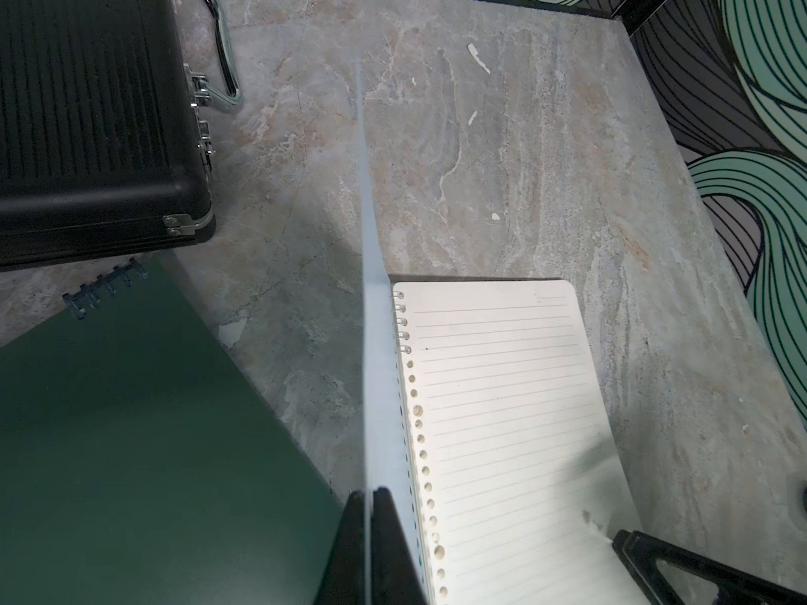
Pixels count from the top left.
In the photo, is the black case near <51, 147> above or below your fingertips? above
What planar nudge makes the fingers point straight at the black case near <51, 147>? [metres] left by 0.156, up by 0.078
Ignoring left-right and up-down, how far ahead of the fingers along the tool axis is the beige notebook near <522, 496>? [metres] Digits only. 0.100
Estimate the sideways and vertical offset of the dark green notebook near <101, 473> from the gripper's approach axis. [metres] left by 0.146, down by 0.071
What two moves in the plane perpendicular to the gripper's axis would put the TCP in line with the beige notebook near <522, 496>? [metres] right by 0.111, down by 0.140
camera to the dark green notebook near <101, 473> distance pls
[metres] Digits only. 0.184
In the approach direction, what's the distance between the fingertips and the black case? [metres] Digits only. 0.119
